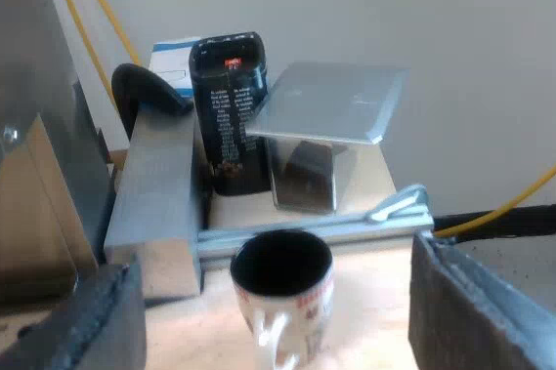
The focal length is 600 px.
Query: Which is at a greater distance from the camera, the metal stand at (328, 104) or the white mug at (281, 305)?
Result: metal stand
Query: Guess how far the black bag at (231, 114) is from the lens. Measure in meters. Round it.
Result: 0.65
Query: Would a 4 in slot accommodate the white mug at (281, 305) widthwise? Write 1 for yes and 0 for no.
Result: 1
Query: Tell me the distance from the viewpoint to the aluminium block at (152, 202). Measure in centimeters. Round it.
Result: 59
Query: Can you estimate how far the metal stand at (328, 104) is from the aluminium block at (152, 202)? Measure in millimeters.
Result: 204
